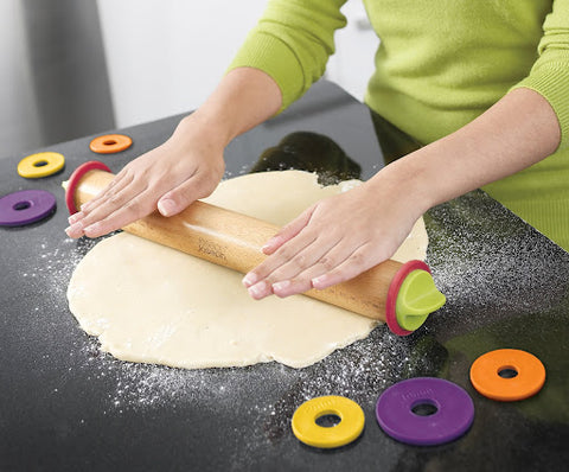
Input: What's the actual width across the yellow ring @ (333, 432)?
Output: 51 mm
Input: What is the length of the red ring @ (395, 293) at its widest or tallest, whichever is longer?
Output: 56 mm
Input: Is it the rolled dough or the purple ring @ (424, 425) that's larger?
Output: The rolled dough
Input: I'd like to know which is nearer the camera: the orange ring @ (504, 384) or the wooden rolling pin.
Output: The orange ring
